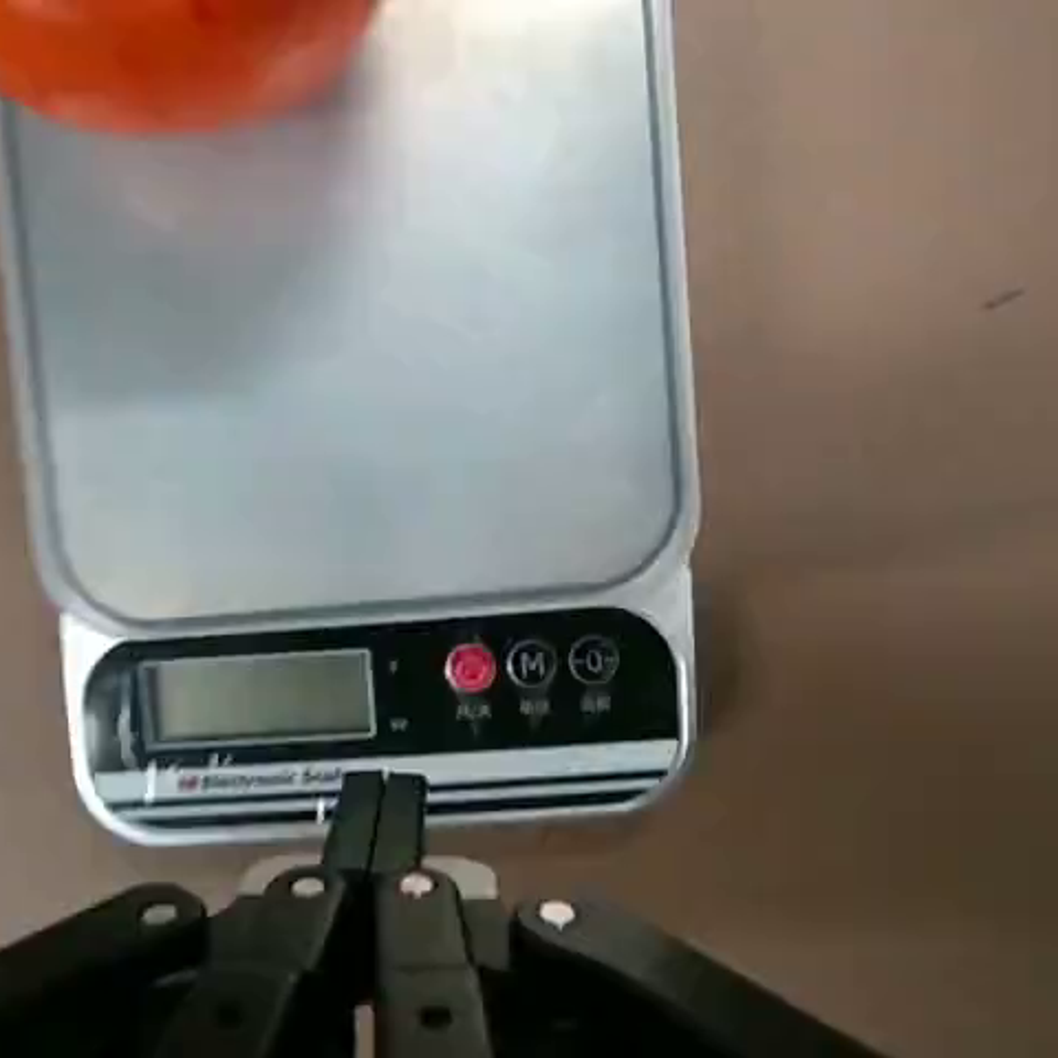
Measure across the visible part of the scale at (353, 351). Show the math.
Actual size: about 14.1 cm
Edge pixels: (23, 443), (691, 392)
Size in the image = sqrt((691 - 23)^2 + (443 - 392)^2) = 670 px
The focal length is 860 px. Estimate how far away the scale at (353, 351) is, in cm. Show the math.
Distance from the camera = focal length * actual size / size in the image = 860 * 14.1 / 670 = 18.1 cm
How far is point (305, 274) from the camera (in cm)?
17.7
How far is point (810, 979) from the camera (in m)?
0.23
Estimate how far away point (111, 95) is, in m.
0.13
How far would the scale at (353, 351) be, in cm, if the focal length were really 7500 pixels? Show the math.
Distance from the camera = focal length * actual size / size in the image = 7500 * 14.1 / 670 = 157.8 cm
